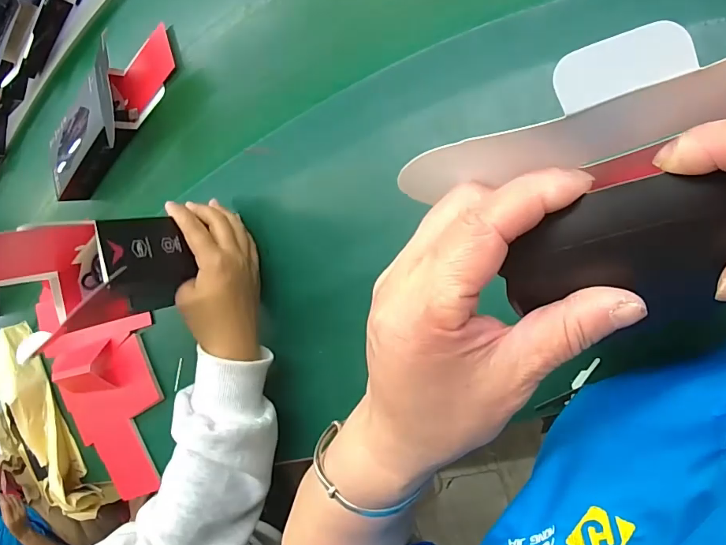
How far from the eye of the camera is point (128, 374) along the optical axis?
56.6cm

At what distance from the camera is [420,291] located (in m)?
0.142

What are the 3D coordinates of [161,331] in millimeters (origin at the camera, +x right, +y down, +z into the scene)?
(-244, 62, 541)

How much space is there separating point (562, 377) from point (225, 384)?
0.864ft

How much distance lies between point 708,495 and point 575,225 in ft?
0.435

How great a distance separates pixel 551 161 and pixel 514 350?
0.205 feet

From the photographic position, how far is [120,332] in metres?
0.569

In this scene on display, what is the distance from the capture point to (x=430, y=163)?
0.529ft

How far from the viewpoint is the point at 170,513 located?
1.271 ft

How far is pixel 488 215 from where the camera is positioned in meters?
0.136

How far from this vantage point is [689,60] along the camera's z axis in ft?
0.339

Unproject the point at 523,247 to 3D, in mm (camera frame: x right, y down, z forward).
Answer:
(53, -9, 155)

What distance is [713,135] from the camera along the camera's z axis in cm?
10.2

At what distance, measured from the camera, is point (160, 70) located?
0.519 m

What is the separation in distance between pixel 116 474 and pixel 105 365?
18.9 centimetres

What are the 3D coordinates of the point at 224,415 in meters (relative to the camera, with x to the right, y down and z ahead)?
(-0.119, 0.113, 0.378)
